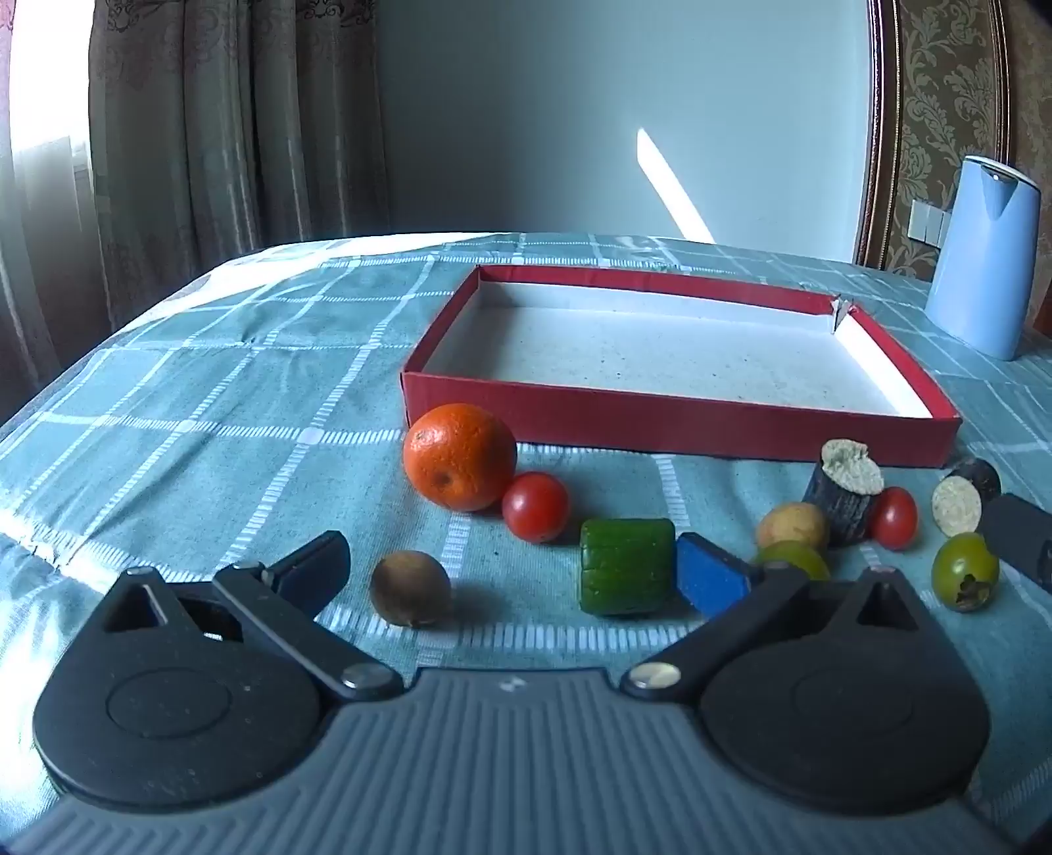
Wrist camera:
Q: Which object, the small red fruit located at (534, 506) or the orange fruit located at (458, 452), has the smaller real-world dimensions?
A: The small red fruit.
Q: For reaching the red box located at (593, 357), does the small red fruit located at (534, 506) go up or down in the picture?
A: Up.
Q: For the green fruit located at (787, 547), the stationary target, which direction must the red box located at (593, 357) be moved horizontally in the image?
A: Right.
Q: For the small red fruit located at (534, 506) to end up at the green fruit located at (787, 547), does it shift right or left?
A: Right.
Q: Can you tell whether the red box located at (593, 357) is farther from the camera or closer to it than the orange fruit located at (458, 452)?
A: Farther.
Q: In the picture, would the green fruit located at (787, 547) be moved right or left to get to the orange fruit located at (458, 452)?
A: Left.
